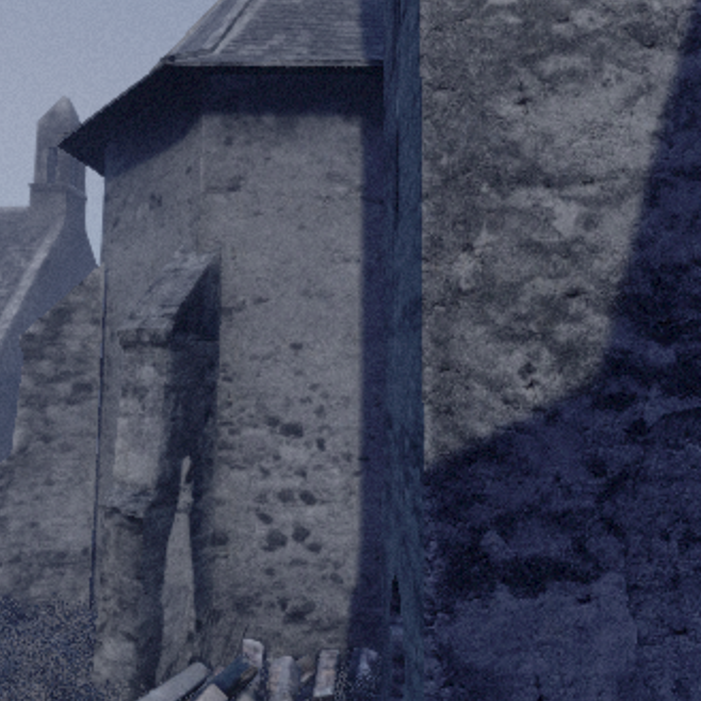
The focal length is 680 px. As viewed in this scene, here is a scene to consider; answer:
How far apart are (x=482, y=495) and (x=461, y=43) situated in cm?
282

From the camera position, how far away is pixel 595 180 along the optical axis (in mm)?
4222

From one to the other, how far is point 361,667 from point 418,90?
621 centimetres

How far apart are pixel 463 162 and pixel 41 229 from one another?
22.3 metres

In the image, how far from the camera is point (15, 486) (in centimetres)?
1006

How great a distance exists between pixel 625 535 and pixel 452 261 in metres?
1.90

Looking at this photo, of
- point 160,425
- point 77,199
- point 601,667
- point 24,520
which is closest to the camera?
point 601,667

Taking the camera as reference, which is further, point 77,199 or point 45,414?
point 77,199

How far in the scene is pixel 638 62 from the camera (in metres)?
4.25

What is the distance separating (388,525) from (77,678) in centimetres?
380

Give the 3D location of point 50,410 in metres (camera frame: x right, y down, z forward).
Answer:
(-4.49, 0.83, 10.19)

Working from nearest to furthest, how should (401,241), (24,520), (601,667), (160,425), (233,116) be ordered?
(601,667) < (401,241) < (160,425) < (233,116) < (24,520)

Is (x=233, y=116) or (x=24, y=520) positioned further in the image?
(x=24, y=520)

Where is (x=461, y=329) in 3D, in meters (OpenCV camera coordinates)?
(0.67, -0.15, 4.17)

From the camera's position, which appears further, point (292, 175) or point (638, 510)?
point (292, 175)

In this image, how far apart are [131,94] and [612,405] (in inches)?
287

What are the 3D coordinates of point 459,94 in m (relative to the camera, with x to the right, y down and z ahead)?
(0.69, -1.64, 4.22)

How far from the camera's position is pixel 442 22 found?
4230mm

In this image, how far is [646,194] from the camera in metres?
4.23

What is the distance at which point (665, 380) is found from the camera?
4.19m

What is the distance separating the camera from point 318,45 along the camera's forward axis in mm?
8474

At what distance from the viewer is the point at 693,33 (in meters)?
4.27

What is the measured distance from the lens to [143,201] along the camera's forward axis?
9.62 meters
